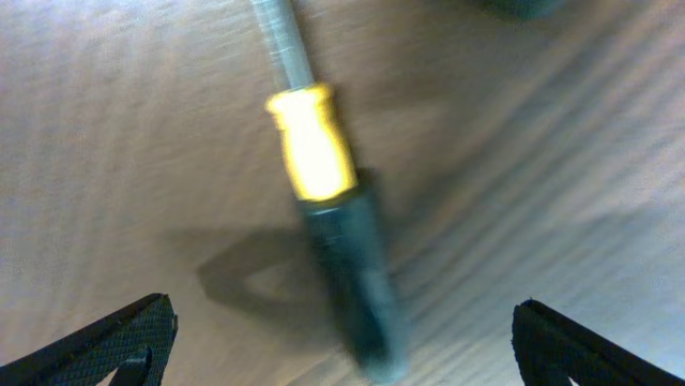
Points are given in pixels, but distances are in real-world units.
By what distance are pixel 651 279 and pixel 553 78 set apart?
0.111 meters

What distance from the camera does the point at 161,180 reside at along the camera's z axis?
0.295 ft

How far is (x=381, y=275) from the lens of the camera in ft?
0.353

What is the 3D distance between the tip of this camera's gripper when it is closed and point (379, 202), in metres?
0.034

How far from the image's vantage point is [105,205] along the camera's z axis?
9.2 centimetres

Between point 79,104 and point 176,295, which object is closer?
point 79,104

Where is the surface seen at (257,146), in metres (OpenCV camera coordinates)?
(-0.022, -0.012, 0.088)

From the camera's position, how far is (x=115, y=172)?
8.7 cm

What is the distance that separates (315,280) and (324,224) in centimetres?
3.4

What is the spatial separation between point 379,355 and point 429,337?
0.039 m

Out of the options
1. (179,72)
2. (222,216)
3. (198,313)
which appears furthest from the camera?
(198,313)

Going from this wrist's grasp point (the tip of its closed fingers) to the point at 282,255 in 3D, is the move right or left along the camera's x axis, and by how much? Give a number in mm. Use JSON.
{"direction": "left", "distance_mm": 19}

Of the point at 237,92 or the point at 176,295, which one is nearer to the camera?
the point at 237,92

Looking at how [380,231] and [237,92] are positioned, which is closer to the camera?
[237,92]

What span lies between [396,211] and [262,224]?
1.57 inches

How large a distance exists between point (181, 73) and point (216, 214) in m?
0.039

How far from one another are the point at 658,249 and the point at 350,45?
0.141 metres

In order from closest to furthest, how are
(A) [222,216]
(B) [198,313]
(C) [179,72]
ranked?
(C) [179,72] → (A) [222,216] → (B) [198,313]

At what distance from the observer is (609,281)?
5.47 inches

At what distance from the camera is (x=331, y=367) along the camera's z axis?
0.148 meters

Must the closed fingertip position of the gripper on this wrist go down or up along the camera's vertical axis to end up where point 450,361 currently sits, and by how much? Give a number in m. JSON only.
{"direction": "down", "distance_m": 0.043}

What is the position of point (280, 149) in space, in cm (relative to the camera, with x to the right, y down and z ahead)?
(-1.6, -1.1, 8.9)

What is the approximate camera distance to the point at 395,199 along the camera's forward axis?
10.3cm

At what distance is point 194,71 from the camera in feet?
0.249

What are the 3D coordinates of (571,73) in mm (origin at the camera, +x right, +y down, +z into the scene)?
(58, -31, 88)

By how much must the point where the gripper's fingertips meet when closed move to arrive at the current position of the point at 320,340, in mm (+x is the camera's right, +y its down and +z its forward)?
(-9, 24, 41)

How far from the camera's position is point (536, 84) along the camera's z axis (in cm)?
8.8
